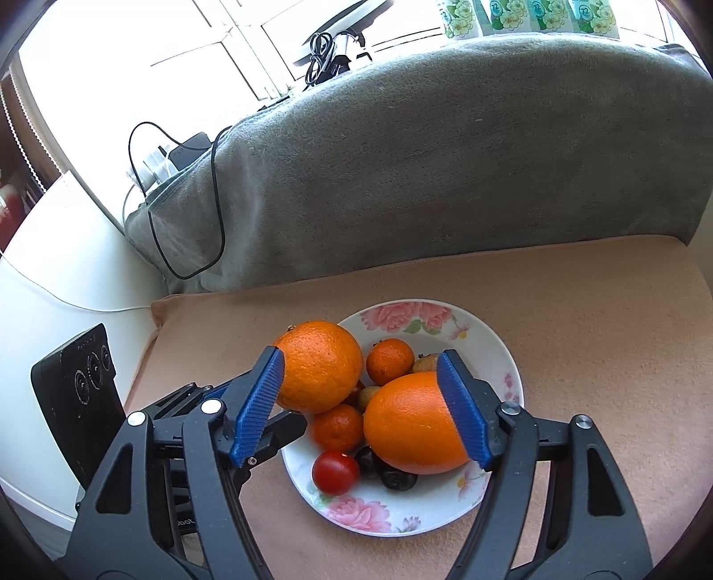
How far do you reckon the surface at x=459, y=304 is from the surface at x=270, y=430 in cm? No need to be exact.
Just about 17 cm.

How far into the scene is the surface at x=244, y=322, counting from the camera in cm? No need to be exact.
Roughly 34 cm.

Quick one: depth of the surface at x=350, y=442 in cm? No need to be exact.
Its depth is about 17 cm.

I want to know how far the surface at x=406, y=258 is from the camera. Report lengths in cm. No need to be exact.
26 cm from the camera.

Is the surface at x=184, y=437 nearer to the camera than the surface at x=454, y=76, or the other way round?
That's the surface at x=184, y=437.

